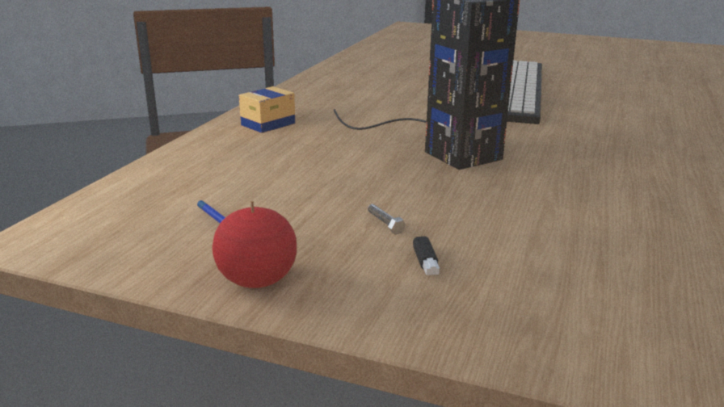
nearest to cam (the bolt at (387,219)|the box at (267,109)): the bolt
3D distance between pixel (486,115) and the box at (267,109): 31.4cm
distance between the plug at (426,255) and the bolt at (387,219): 8.7cm
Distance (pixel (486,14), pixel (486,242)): 27.6cm
